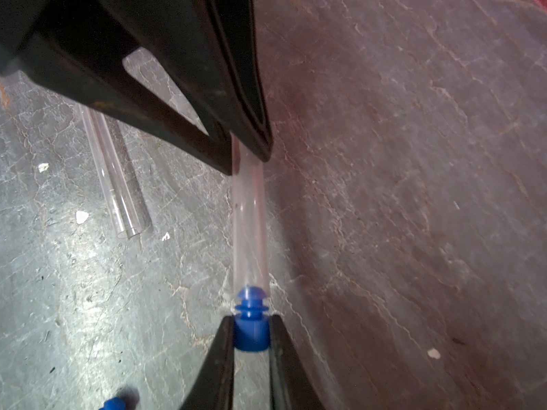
> is the point at (175,241) nearer to camera compared to the tiny bright blue ribbed plug near (251,330)
Yes or no?
no
> What is the distance between the camera and the point at (278,258)?
6.3 in
> 9 in — is the point at (154,146) closer than that to the camera? Yes or no?
yes
> Tell me the distance from the viewpoint to the point at (425,364).
6.1 in
> How far is the point at (267,327) from me, looking through this camera?
3.6 in
> Would the point at (47,78) be farther from the viewpoint than the point at (284,234)? Yes or no?
no
> For the log: distance between the point at (425,364) and the tiny bright blue ribbed plug near (251,330)?
5.1 in
